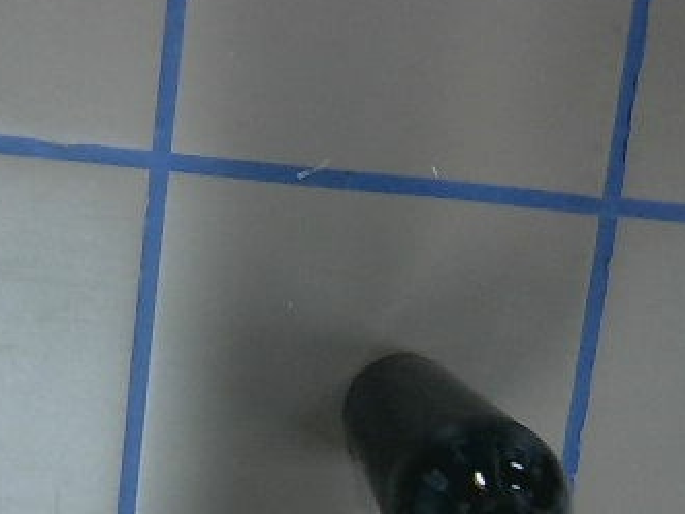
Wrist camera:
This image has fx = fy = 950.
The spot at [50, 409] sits 492mm from the camera.
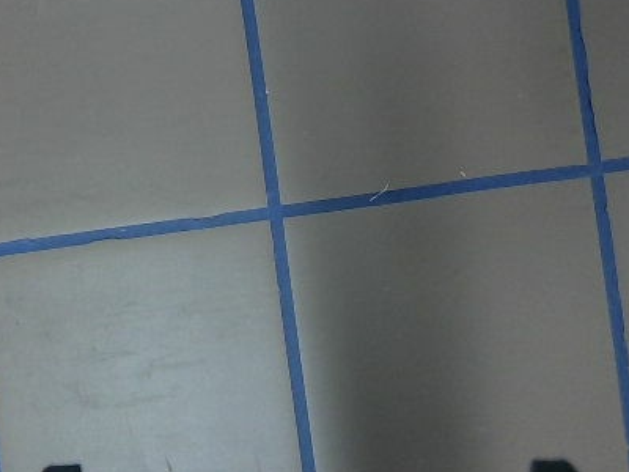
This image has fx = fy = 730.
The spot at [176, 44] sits 550mm from the camera.
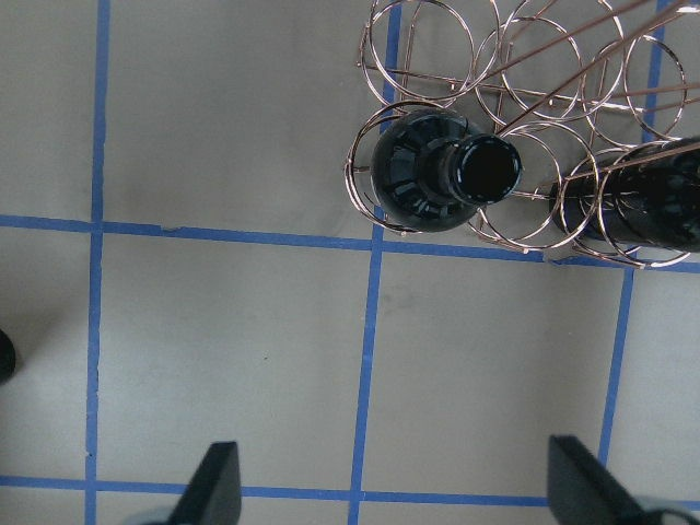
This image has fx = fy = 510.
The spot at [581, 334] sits 474mm from the camera.
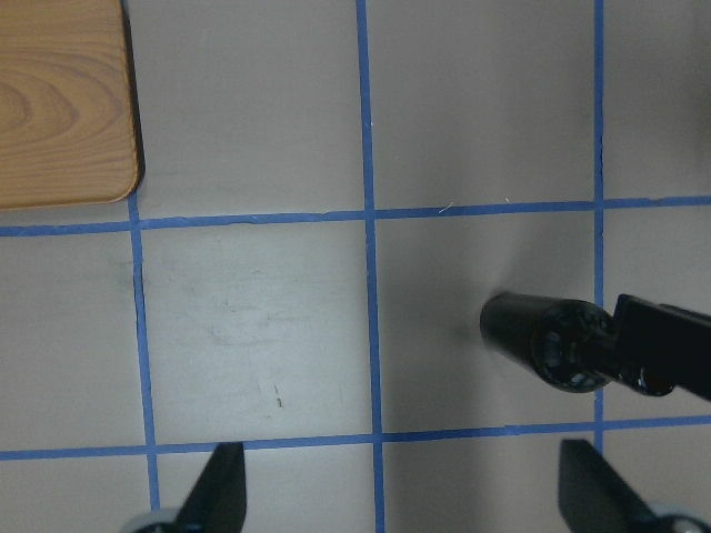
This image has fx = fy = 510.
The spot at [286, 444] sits 550mm from the camera.
